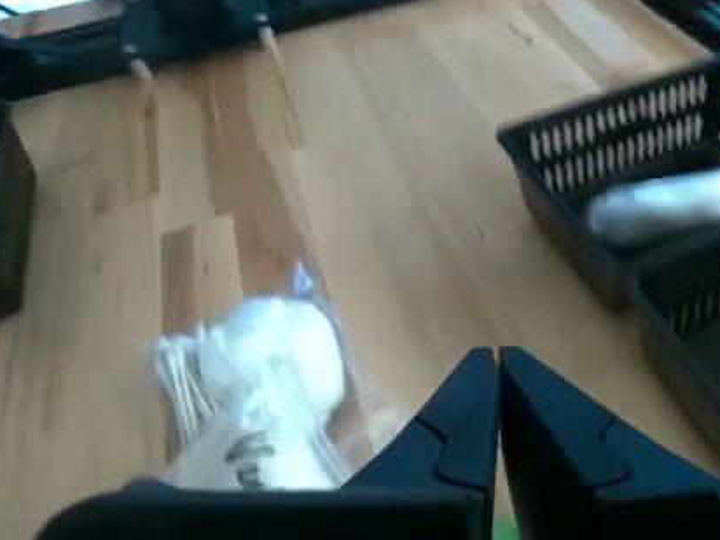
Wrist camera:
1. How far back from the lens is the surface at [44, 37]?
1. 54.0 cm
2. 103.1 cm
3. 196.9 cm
1.
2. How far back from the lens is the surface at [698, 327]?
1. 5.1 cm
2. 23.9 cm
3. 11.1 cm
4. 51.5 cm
2.
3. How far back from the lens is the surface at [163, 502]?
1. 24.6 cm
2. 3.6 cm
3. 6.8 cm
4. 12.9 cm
2.
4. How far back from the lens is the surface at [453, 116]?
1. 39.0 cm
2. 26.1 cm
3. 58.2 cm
1.
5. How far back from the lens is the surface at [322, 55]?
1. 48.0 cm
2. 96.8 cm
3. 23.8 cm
1.
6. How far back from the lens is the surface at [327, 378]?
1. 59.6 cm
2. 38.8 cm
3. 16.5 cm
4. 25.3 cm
4.
